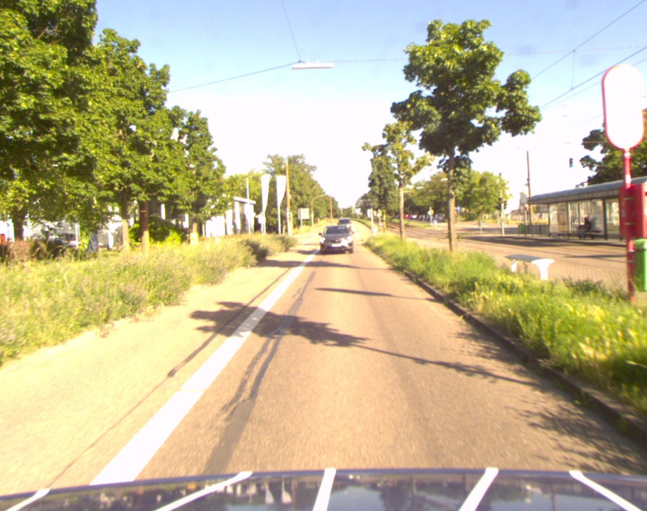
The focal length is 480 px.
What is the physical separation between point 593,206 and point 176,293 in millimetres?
24739

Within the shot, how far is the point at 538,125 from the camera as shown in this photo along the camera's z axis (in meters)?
12.3

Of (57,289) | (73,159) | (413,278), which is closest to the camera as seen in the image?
(57,289)

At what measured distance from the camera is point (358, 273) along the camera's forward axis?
1621 centimetres

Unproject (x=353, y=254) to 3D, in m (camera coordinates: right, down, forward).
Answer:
(1.64, -0.07, 25.91)

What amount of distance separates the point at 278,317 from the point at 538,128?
8.64 metres

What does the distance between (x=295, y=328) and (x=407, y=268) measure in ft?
25.8

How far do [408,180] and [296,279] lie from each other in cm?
1125

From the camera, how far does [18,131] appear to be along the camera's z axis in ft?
45.9

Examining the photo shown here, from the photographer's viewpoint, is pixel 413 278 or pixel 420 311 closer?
pixel 420 311

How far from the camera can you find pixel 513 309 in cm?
657

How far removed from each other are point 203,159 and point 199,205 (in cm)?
447

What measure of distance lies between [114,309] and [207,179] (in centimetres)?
3089

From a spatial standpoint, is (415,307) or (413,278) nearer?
(415,307)

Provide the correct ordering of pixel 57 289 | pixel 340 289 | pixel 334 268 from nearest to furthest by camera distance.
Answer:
pixel 57 289 → pixel 340 289 → pixel 334 268

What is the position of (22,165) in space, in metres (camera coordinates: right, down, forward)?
(-9.86, -2.97, 15.71)

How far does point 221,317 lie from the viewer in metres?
8.98

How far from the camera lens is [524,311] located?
6580mm

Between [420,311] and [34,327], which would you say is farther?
[420,311]

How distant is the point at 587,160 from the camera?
49.5 m

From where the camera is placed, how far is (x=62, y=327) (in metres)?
6.62

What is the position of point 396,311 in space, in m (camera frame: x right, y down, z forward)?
(1.40, 1.04, 9.06)

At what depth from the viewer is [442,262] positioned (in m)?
13.8
